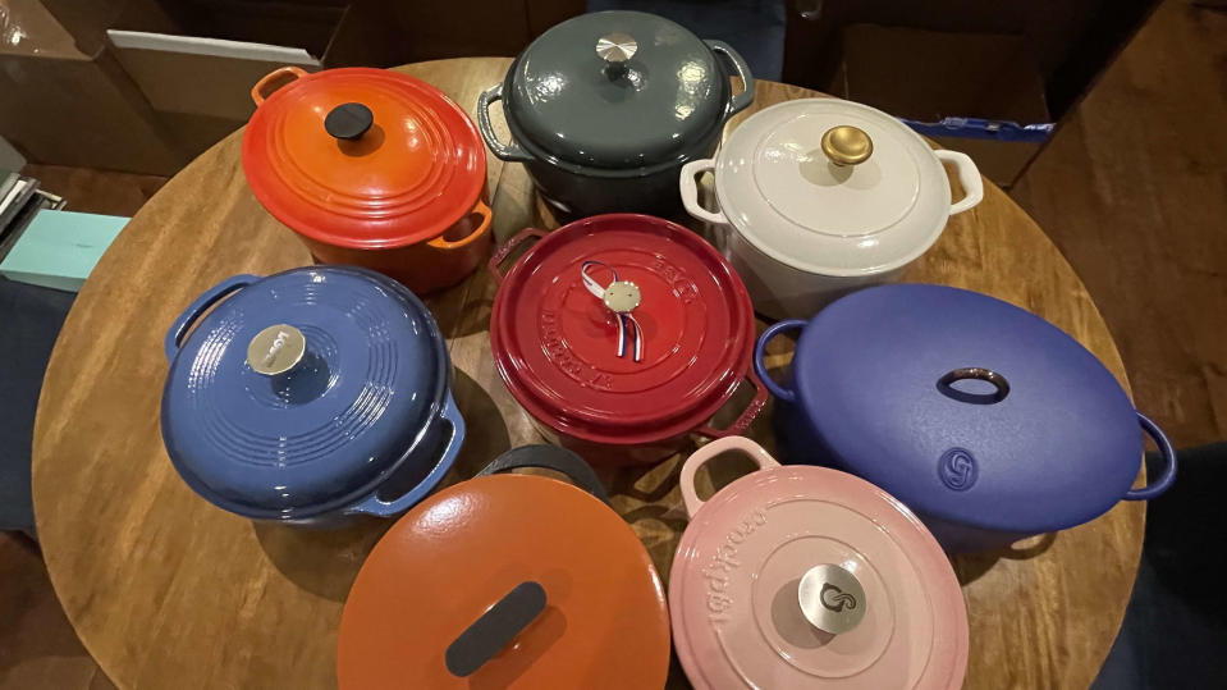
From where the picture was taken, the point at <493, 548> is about 63.6 cm away.
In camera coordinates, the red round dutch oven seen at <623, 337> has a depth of 75.7 cm.
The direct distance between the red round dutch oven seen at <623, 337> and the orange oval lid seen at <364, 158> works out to 32.3 cm.
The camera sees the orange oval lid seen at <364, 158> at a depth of 81.8 cm.
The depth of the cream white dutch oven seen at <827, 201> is 80.0 cm.
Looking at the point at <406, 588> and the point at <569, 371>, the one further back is the point at <569, 371>.
